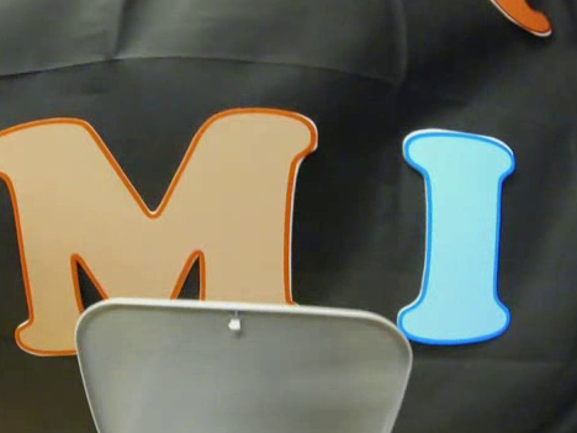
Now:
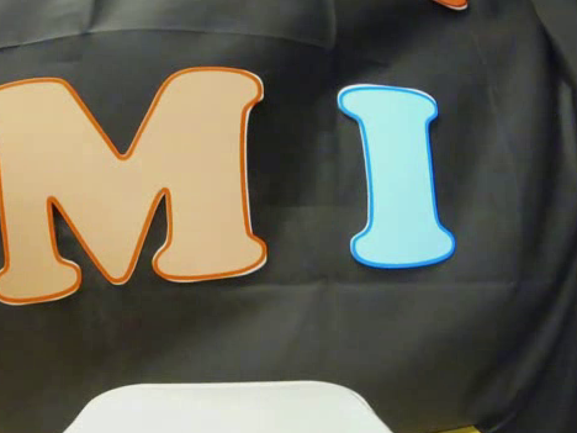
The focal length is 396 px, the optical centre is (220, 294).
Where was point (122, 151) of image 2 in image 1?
[152, 207]
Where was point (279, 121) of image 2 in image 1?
[335, 168]
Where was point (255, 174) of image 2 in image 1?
[301, 236]
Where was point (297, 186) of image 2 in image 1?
[350, 249]
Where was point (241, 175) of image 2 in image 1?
[284, 238]
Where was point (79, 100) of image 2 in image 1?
[103, 146]
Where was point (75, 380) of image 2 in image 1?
hidden
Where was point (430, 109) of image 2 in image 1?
[506, 161]
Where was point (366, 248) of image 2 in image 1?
[414, 322]
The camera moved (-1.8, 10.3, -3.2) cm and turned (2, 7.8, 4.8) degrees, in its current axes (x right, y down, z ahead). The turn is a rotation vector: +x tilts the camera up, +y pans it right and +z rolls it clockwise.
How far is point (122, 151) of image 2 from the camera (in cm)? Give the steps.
Same point in image 1: (152, 207)
Lens distortion: too large to triangulate
Estimated depth ≈ 40.8 cm
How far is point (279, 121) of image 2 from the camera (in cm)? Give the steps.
Same point in image 1: (335, 168)
Lens distortion: too large to triangulate
Estimated depth ≈ 44.1 cm
